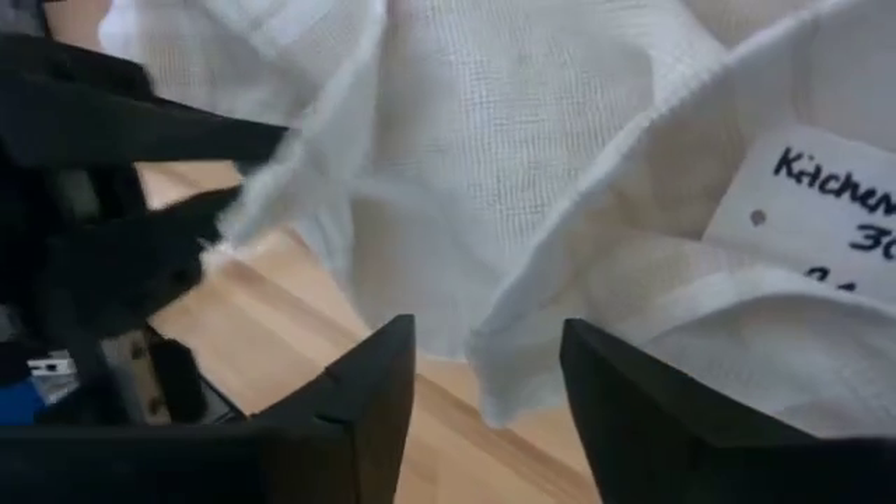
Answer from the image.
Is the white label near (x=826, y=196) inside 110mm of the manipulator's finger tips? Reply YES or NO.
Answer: YES
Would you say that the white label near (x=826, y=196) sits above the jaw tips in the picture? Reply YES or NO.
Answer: YES
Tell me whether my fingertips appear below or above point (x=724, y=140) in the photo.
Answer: below
